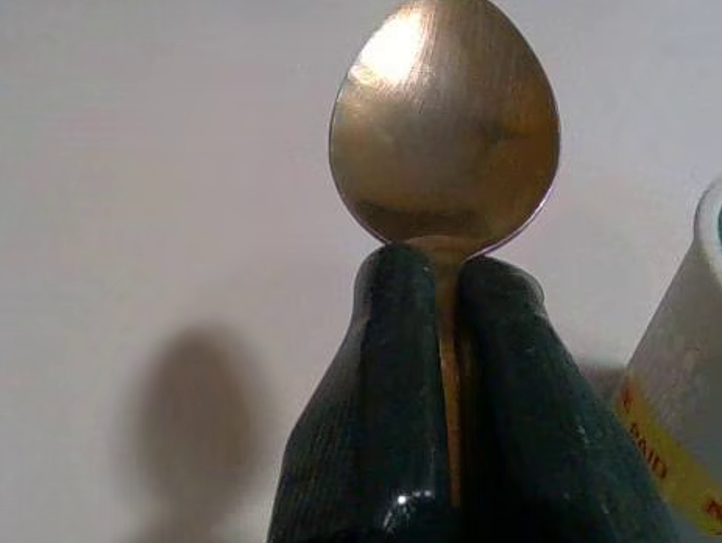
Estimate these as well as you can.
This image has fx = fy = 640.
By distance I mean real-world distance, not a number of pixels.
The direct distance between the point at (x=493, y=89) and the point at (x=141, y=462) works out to 12.8 centimeters.
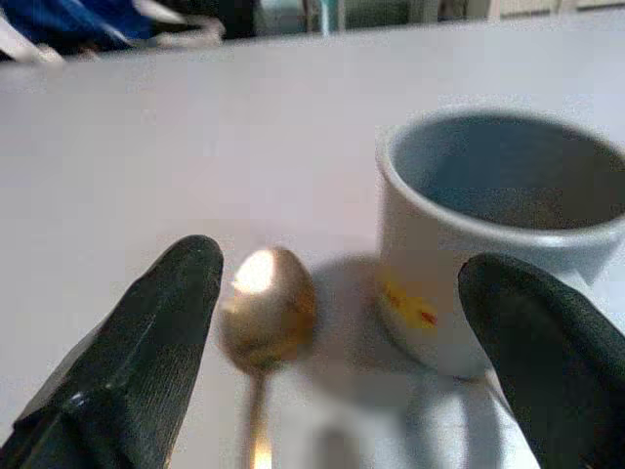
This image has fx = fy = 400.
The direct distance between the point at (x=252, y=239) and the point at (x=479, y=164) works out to 12.0 centimeters.
